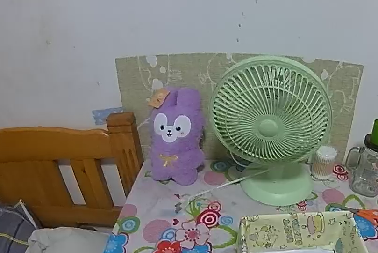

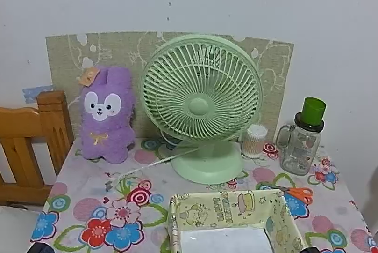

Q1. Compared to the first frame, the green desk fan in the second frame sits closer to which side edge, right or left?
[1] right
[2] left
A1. 2

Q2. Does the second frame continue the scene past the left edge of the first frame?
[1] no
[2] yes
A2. 1

